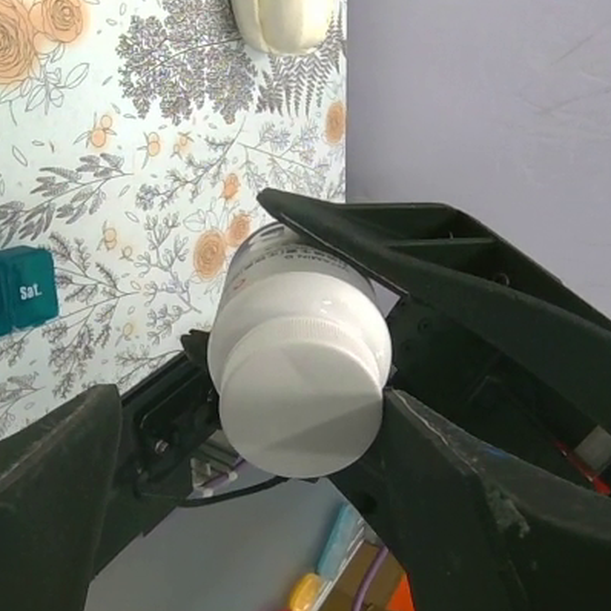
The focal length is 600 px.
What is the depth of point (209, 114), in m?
0.433
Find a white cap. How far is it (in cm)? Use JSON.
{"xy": [301, 370], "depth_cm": 13.9}
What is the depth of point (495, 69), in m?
0.549
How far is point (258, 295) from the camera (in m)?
0.156
